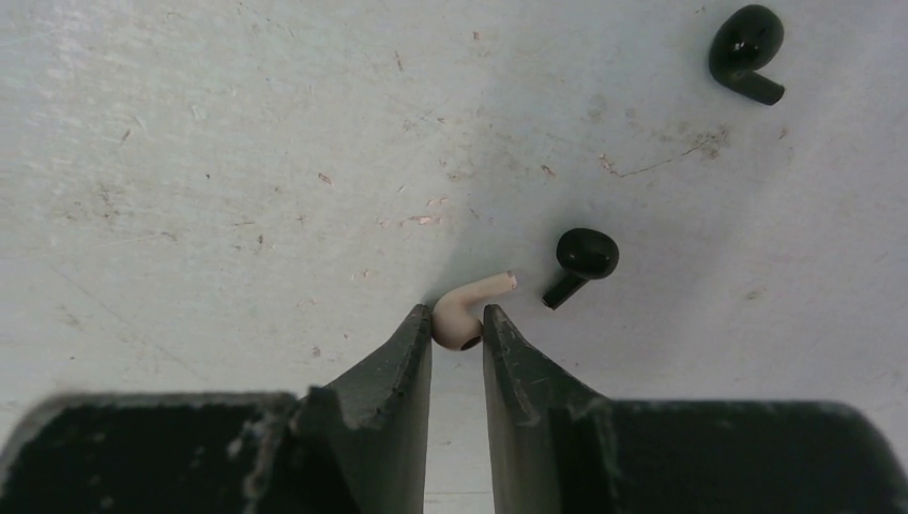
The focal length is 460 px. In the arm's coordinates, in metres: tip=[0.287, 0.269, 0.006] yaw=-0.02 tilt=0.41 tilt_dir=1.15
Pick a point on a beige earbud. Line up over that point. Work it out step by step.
Beige earbud: pixel (455, 323)
Going straight down, the gripper lands at: (455, 312)
Error right in the picture: about 0.000 m
Error up in the picture: about -0.004 m
Picture right, in the arm's axes = (cos(yaw), sin(yaw)) = (cos(-0.02), sin(-0.02)) = (1.000, -0.020)
Picture up, in the arm's axes = (-sin(yaw), cos(yaw)) = (0.020, 1.000)
Move = error right * picture right + error up * picture up = 0.000 * (1.000, -0.020) + (-0.004) * (0.020, 1.000) = (0.000, -0.004) m
Goal = tip + move = (0.287, 0.269) + (0.000, -0.004) = (0.287, 0.265) m
Length of the move = sqrt(0.000^2 + (-0.004)^2) = 0.004 m
Lined up already (within 0.02 m)? 0.004 < 0.02, so yes
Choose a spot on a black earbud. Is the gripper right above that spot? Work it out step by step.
Black earbud: pixel (748, 36)
Going straight down, the gripper lands at: (455, 312)
Error right in the picture: about 0.074 m
Error up in the picture: about 0.081 m
Picture right, in the arm's axes = (cos(yaw), sin(yaw)) = (cos(-0.02), sin(-0.02)) = (1.000, -0.020)
Picture up, in the arm's axes = (-sin(yaw), cos(yaw)) = (0.020, 1.000)
Move = error right * picture right + error up * picture up = 0.074 * (1.000, -0.020) + 0.081 * (0.020, 1.000) = (0.076, 0.080) m
Goal = tip + move = (0.287, 0.269) + (0.076, 0.080) = (0.363, 0.349) m
Length of the move = sqrt(0.076^2 + 0.080^2) = 0.110 m
Lined up (within 0.02 m)? 0.110 >= 0.02, so no
